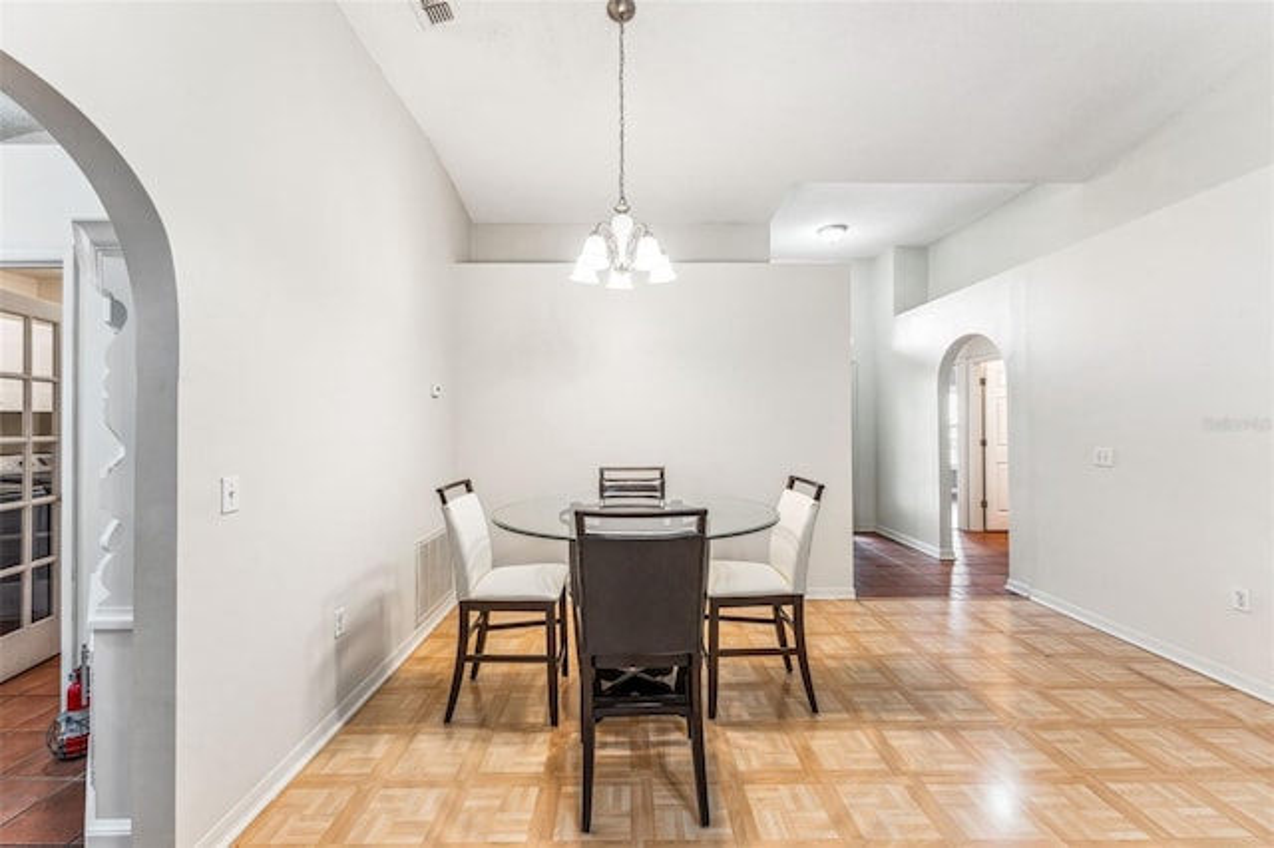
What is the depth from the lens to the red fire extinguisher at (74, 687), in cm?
223.0
